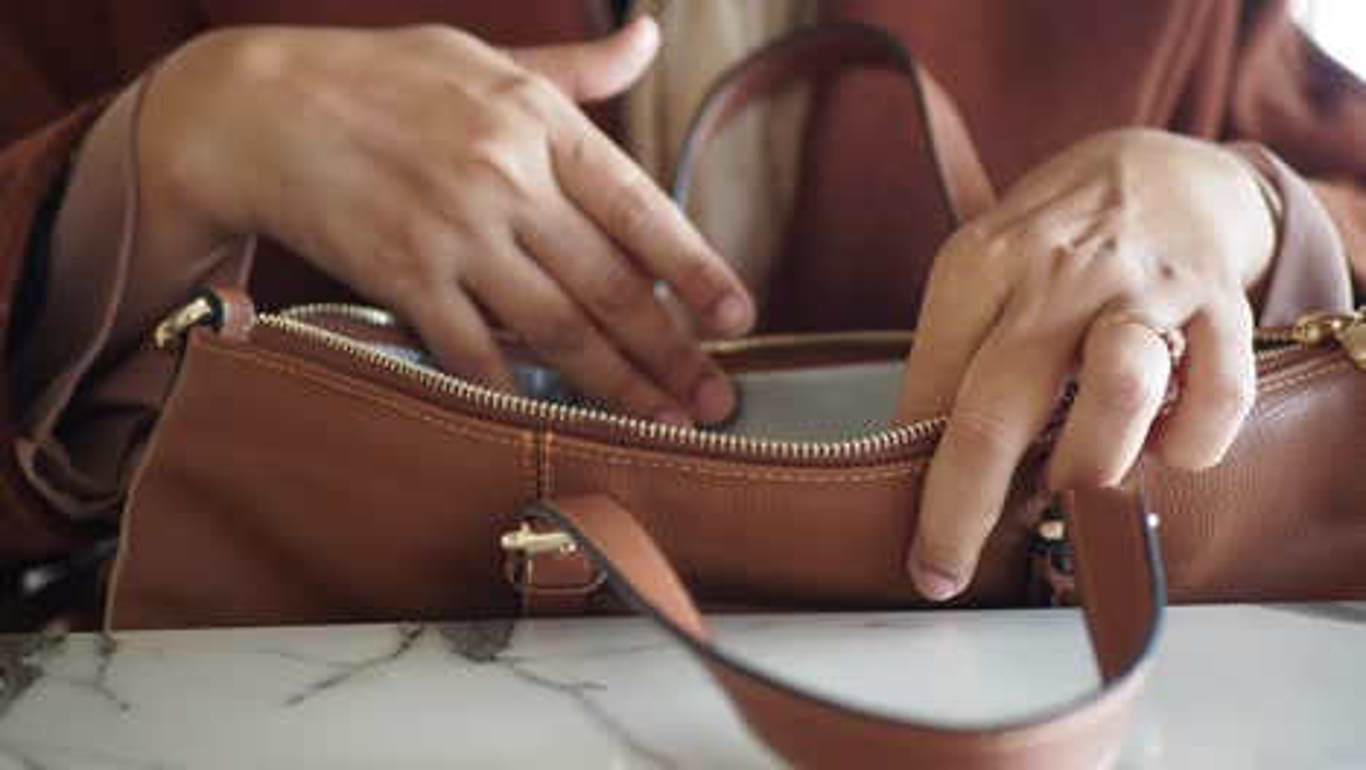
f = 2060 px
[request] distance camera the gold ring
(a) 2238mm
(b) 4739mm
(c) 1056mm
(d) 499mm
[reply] (d) 499mm
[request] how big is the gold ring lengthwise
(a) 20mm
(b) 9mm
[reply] (a) 20mm
